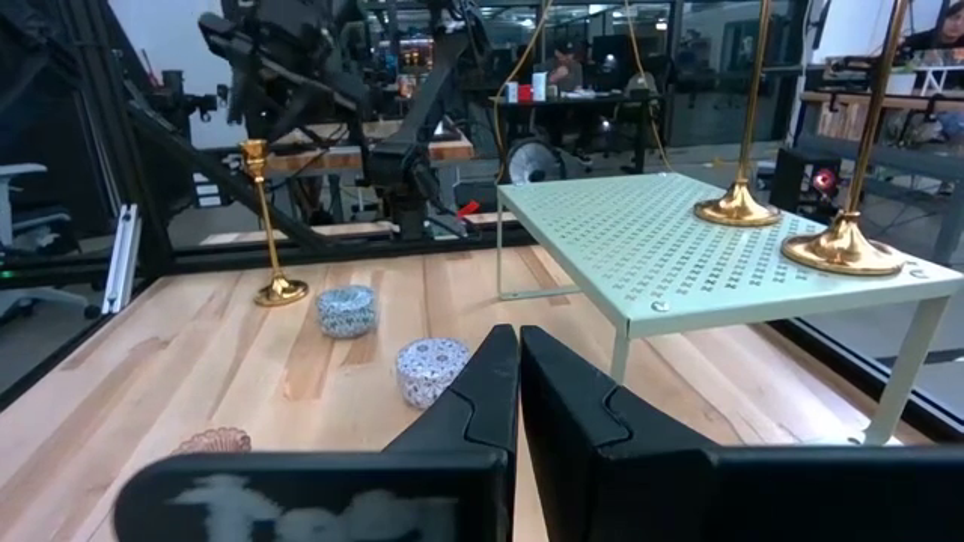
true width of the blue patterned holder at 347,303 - 0.06m
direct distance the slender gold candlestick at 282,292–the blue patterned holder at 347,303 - 0.15m
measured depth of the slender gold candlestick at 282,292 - 0.62m
